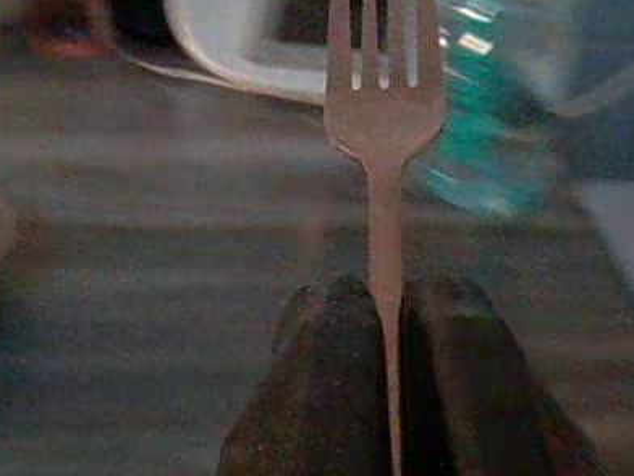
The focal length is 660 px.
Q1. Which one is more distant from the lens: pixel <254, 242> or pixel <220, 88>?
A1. Pixel <220, 88>.

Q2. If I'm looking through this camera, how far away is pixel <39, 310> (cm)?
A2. 26.0cm.

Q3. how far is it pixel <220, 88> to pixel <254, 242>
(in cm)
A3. 25.2cm.

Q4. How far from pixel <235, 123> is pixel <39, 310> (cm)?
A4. 23.9cm.

